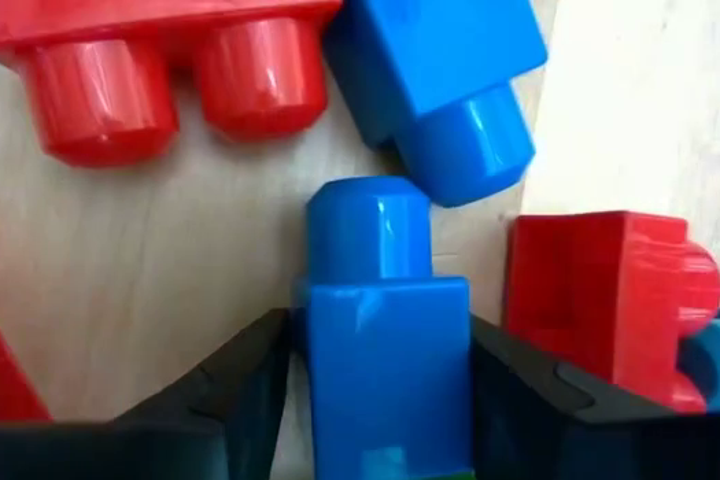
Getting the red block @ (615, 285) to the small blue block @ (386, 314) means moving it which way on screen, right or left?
left
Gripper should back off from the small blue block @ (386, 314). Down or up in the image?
down
